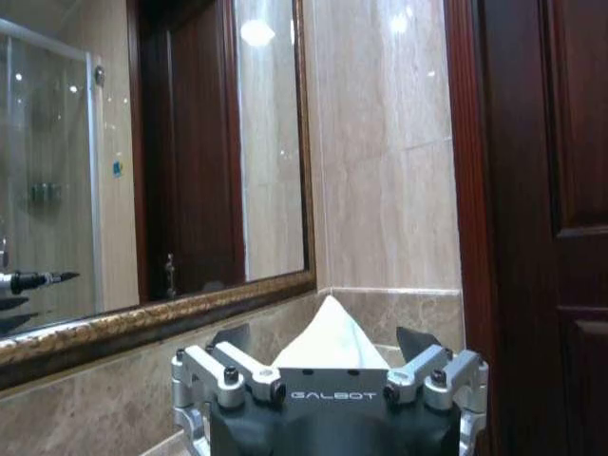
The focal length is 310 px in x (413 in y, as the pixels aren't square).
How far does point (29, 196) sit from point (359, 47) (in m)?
1.652

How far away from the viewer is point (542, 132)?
2.390 feet

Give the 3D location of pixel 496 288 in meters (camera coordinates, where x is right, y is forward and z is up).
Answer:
(0.427, 0.710, -0.101)

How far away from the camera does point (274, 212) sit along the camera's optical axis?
41.39 inches

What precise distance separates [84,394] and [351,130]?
29.88 inches

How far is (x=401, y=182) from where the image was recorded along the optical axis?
82.0 centimetres

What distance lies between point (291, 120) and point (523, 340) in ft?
2.627

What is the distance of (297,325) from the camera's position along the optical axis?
2.539ft

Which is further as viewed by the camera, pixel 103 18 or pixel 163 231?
pixel 103 18

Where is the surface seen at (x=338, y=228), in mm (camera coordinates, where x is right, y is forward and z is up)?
(81, 920, 4)

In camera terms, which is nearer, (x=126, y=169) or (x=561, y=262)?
(x=561, y=262)

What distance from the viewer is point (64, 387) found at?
0.377 metres

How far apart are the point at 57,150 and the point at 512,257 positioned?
2198 millimetres

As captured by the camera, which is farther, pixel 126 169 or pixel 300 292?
pixel 126 169

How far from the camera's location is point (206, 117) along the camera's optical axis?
137.4cm

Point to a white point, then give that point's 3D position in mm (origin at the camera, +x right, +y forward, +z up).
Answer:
(331, 334), at (36, 564, -144)

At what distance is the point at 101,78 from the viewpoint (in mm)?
1748

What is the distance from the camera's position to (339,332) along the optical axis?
56.6 centimetres
